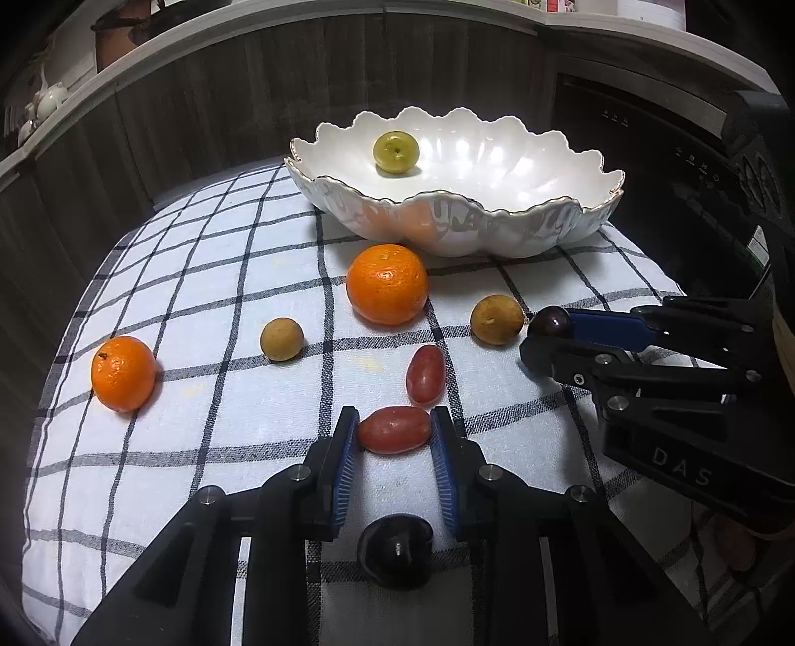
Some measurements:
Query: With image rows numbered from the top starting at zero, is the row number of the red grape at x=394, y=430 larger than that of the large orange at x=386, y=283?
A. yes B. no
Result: A
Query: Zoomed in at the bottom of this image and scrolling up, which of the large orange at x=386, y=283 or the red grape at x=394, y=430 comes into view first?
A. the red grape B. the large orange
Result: A
